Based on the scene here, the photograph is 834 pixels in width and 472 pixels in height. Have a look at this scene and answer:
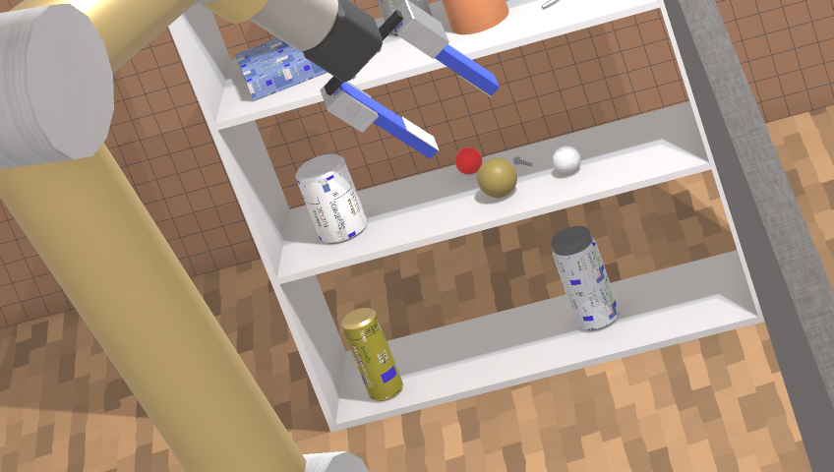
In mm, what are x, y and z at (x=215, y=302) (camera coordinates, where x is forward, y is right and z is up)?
(4838, -325, -107)

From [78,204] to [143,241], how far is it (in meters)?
0.07

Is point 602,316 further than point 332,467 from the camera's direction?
Yes

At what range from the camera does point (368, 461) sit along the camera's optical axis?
167.22 inches

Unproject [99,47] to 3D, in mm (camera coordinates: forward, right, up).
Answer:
(2064, -219, 130)

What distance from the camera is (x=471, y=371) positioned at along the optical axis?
4.35 meters

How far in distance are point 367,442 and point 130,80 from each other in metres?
0.83

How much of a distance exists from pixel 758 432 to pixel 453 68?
1449 mm

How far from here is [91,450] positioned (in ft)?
14.89

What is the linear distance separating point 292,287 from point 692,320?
576mm

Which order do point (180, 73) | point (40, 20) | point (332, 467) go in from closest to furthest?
point (40, 20), point (332, 467), point (180, 73)

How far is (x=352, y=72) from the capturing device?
2.62 m

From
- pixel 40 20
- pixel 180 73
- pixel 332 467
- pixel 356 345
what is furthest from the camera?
pixel 180 73

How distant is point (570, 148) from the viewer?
4206mm

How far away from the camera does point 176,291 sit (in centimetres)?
215.7

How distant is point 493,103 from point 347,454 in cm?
247.6

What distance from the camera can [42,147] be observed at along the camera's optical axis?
200.3cm

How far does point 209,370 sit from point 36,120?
0.953ft

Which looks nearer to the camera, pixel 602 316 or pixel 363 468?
pixel 363 468

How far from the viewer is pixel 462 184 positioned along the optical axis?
430.4 centimetres

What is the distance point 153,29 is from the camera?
228.7 centimetres

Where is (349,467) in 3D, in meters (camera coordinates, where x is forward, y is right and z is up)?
(2.328, -0.052, -0.180)
